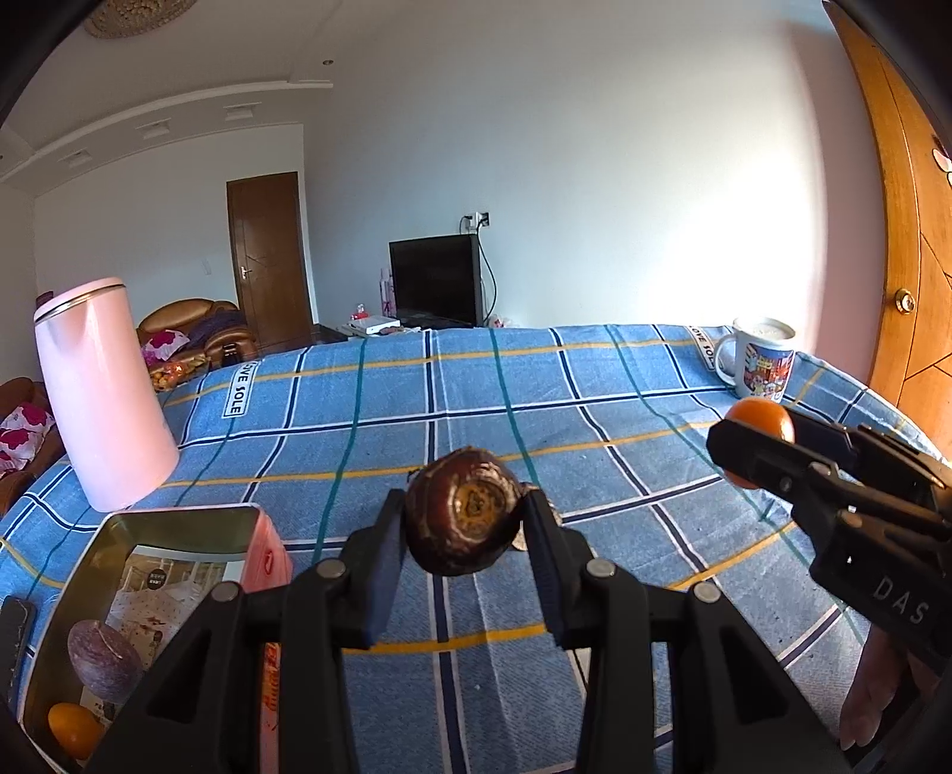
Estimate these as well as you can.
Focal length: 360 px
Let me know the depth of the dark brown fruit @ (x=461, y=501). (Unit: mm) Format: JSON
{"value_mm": 107}
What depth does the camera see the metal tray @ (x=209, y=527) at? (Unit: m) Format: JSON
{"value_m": 0.19}
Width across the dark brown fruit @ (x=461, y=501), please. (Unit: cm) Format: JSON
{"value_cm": 3}
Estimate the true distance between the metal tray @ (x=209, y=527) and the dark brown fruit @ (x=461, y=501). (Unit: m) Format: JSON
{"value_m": 0.19}
